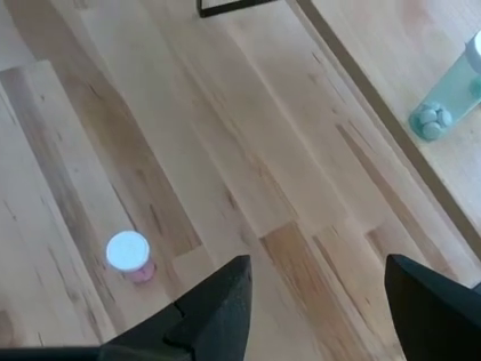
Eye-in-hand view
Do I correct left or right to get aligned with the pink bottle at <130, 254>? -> left
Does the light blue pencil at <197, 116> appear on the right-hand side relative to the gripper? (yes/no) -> light blue pencil not visible
